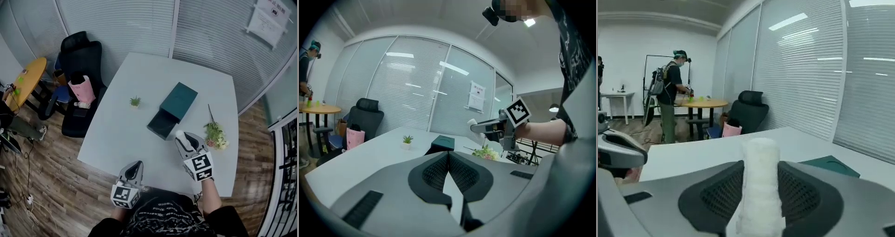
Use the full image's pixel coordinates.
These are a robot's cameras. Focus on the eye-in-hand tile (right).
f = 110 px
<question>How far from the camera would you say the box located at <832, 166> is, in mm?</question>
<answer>It's roughly 324 mm from the lens.</answer>
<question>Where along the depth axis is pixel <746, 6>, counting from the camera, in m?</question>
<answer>1.517 m from the camera.</answer>
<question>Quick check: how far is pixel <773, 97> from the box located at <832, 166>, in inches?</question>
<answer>Around 36.8 in.</answer>
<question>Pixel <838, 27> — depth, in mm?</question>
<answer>About 498 mm.</answer>
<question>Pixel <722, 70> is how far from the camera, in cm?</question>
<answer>259.3 cm, roughly.</answer>
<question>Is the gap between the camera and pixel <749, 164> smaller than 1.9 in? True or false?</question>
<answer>false</answer>
